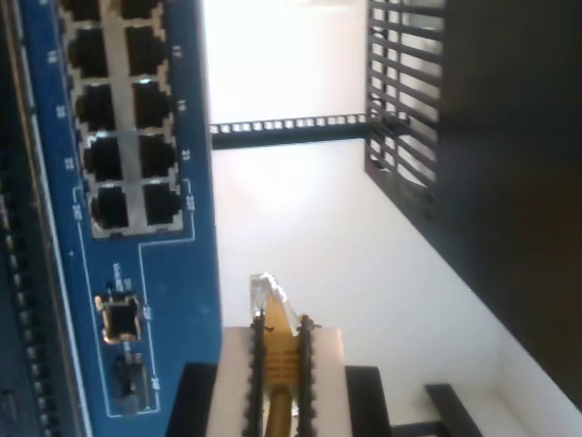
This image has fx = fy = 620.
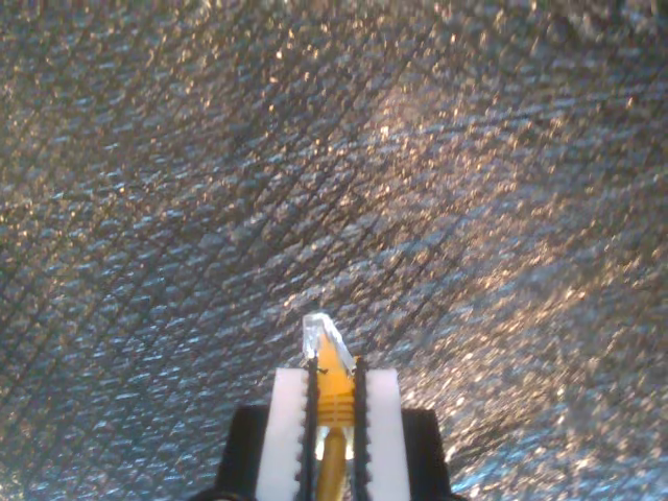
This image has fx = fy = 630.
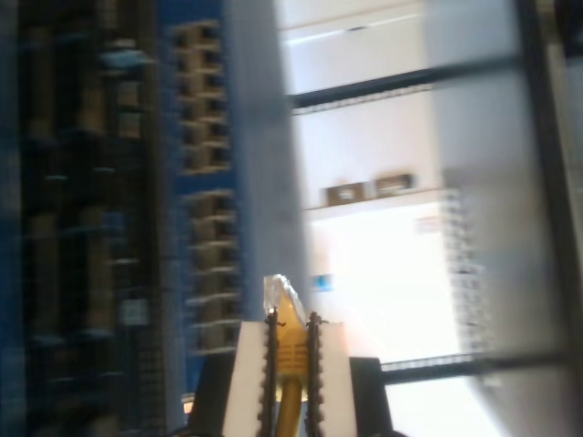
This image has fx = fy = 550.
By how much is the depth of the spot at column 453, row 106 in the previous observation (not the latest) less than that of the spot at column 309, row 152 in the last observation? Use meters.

1.733

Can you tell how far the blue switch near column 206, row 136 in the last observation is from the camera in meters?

0.305

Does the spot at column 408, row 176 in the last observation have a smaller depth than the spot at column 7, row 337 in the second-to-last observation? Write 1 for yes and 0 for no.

0

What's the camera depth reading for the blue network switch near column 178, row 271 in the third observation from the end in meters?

0.191

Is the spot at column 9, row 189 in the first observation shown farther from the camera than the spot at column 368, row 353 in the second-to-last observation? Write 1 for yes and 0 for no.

0

